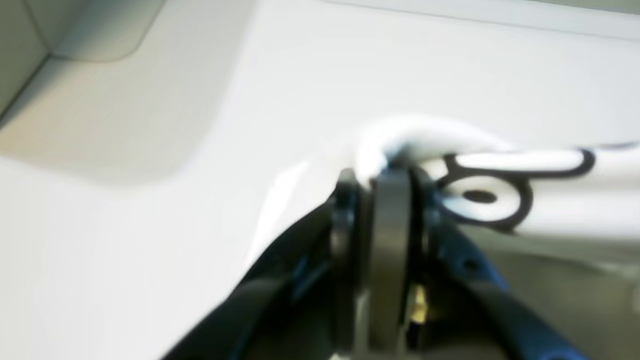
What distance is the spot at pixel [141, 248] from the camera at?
0.296 m
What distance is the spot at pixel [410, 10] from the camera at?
0.489 m
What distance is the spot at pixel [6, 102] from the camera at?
0.373 m
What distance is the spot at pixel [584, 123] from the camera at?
0.393 m
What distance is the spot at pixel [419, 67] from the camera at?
0.434 m
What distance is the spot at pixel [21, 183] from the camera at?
0.333 m
